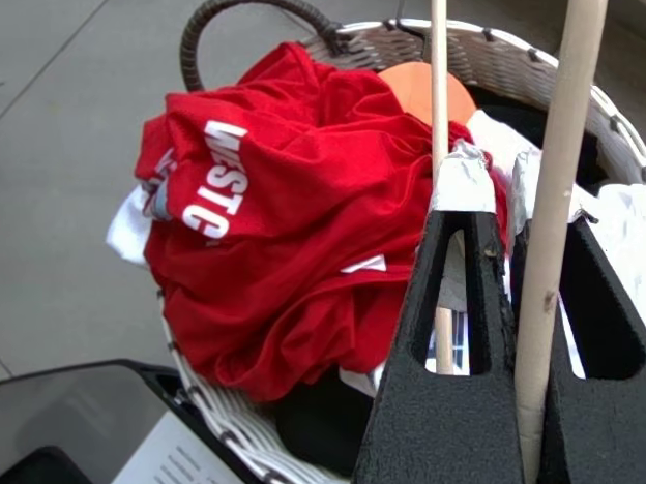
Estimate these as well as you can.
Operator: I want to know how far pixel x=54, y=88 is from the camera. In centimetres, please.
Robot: 105 centimetres
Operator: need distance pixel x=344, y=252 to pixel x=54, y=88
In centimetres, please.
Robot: 79 centimetres
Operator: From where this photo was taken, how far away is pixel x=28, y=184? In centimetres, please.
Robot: 102 centimetres
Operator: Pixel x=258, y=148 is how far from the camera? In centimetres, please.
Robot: 39 centimetres
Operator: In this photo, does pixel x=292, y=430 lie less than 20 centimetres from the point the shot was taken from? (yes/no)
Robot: no
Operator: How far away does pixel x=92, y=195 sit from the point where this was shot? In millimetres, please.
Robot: 981 millimetres
